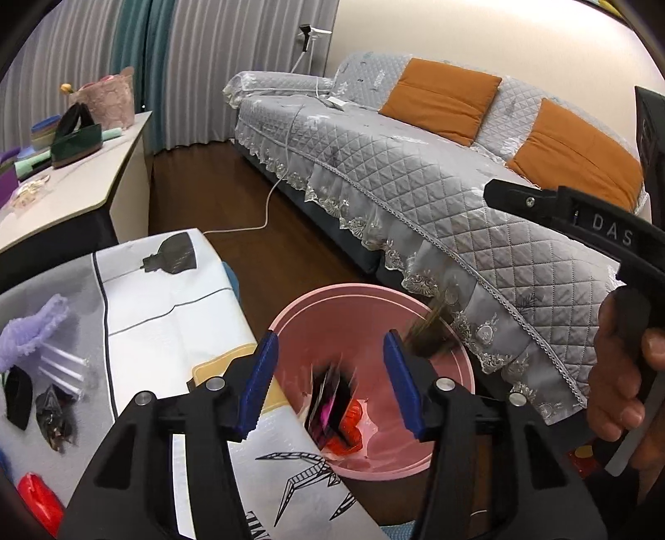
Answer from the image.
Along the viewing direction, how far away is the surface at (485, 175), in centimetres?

approximately 47.1 cm

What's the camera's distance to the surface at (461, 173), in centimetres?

approximately 42.5 cm

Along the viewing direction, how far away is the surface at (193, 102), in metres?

approximately 1.419 m

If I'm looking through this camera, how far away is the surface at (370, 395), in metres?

approximately 0.467 m

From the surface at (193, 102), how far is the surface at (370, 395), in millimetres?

approximately 2128 mm

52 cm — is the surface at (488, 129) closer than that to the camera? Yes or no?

no

